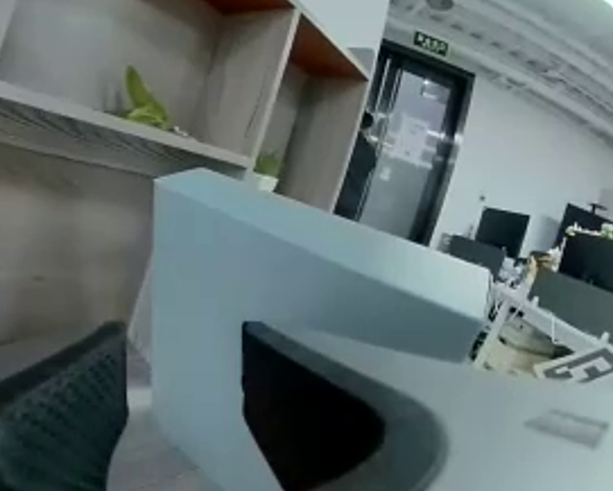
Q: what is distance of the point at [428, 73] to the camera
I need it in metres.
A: It's 3.59 meters away.
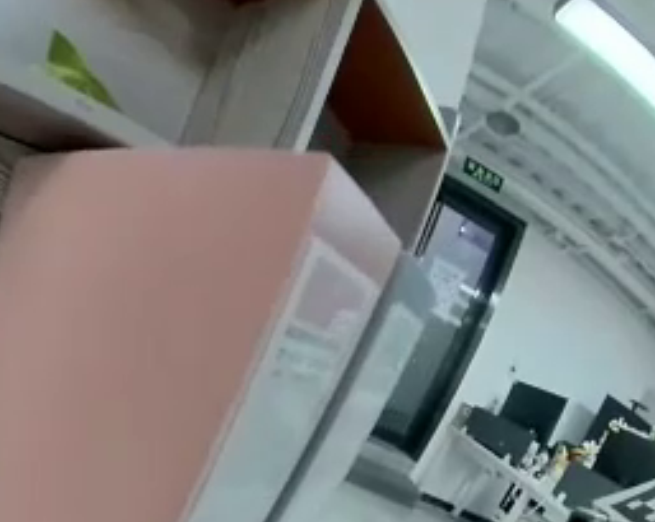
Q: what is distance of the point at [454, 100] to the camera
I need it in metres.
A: It's 0.68 meters away.
